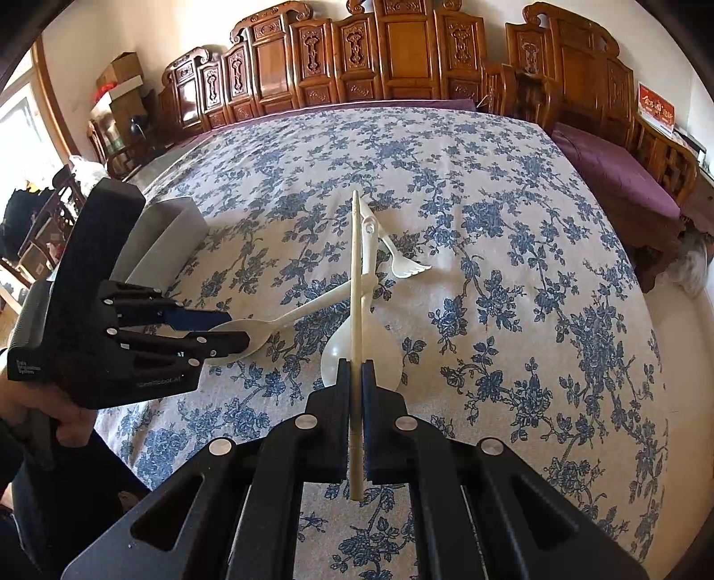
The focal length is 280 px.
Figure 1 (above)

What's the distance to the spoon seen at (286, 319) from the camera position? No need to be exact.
0.21 metres
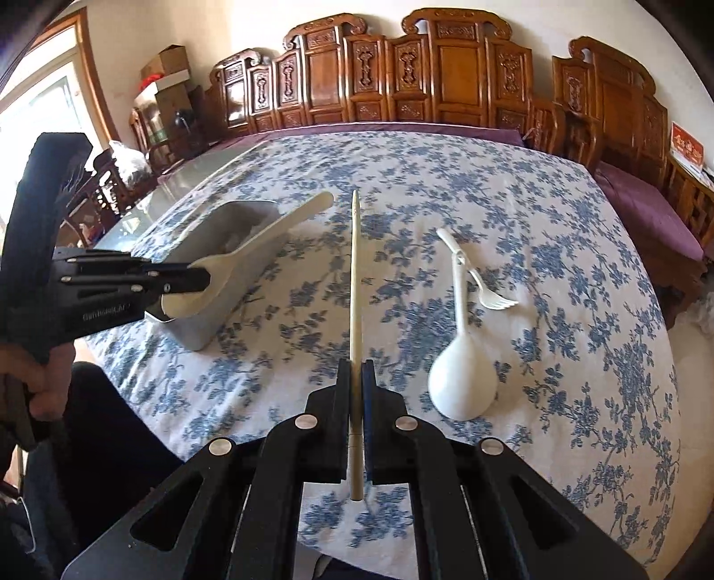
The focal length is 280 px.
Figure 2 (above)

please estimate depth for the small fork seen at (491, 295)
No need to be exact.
0.25 metres
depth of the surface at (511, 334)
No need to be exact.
0.22 metres
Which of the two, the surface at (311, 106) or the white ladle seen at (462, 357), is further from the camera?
the surface at (311, 106)
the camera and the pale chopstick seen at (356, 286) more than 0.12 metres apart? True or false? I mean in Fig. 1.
true
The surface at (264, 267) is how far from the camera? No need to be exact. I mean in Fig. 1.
0.26 metres
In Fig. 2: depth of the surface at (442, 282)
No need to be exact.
0.27 metres
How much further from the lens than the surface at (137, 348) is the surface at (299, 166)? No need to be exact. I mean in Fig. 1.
0.27 metres
